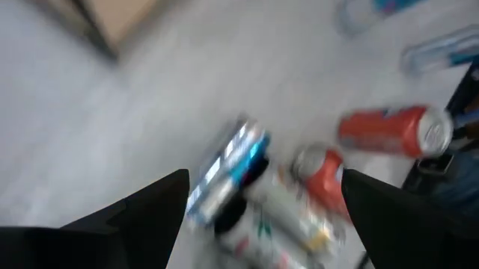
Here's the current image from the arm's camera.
If this image were projected onto a thin screen and watched from behind the screen, would the tall can at column 408, row 131 appear to the right or left of the red can at column 318, row 167?
left
If a vertical line swept across the image from left to right, which would it hit last: the red can at column 318, row 167 or the tall can at column 408, row 131?
the tall can
